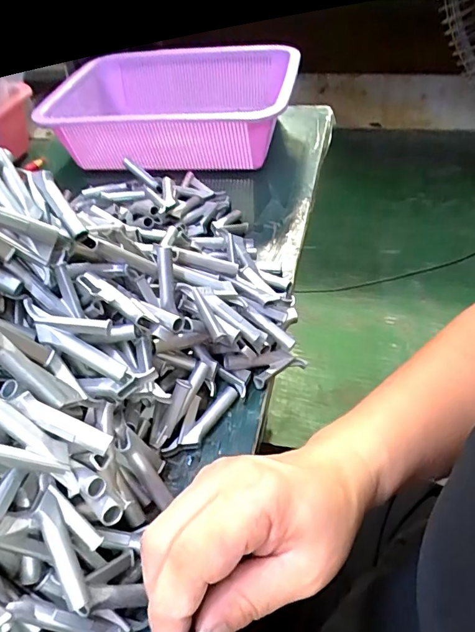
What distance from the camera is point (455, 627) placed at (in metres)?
0.158

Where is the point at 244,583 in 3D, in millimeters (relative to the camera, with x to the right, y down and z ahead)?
(3, 112, 194)

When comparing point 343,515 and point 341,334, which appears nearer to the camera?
point 343,515

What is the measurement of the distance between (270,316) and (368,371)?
0.908 m

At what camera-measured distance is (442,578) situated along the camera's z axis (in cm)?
16.9

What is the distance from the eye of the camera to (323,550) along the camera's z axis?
0.652 ft

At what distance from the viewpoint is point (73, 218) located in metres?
0.279

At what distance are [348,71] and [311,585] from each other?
1.633m

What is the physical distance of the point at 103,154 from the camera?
1.789ft

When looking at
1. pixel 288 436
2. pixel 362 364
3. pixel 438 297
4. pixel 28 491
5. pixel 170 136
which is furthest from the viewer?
pixel 438 297

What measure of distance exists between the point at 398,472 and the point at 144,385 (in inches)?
5.72

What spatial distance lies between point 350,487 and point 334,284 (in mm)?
1280

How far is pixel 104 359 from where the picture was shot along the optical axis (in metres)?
0.256

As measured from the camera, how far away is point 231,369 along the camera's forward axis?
1.110 feet

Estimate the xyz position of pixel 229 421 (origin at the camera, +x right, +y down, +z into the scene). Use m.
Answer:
(-0.006, 0.074, 0.324)

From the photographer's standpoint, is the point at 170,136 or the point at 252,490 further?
the point at 170,136

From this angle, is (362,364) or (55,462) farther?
(362,364)

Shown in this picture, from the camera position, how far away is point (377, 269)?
4.790ft

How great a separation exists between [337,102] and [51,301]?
173.5 cm

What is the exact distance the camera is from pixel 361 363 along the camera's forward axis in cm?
121.1

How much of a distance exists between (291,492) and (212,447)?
0.122 metres

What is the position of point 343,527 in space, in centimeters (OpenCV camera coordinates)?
(4.7, 9.4, 20.6)

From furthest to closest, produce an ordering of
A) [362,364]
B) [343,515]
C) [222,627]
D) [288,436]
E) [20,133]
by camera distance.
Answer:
[362,364]
[288,436]
[20,133]
[343,515]
[222,627]
